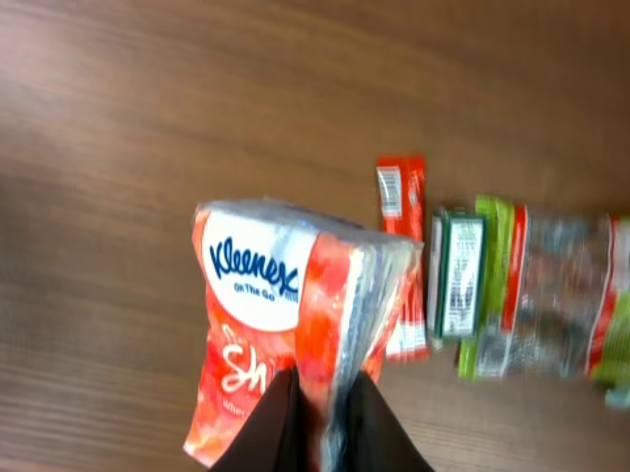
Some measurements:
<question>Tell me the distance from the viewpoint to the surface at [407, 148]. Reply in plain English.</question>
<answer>30.8 cm from the camera.</answer>
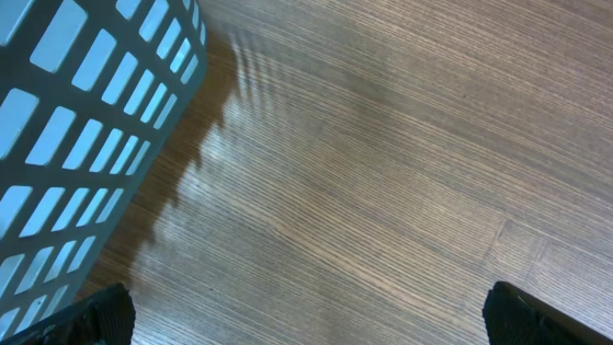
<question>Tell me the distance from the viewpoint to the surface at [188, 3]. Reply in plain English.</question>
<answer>21.1 cm from the camera.</answer>
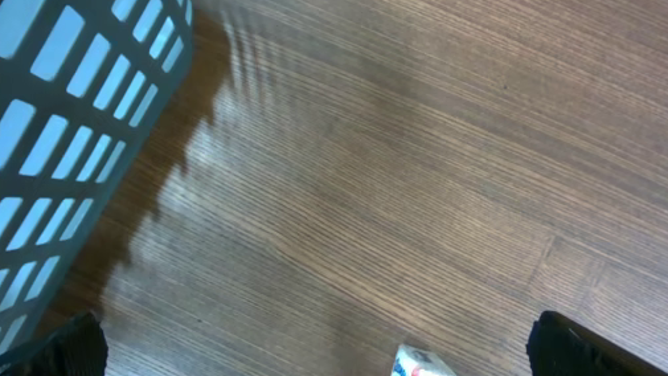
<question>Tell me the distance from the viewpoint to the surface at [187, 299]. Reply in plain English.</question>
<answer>27.8 cm from the camera.</answer>
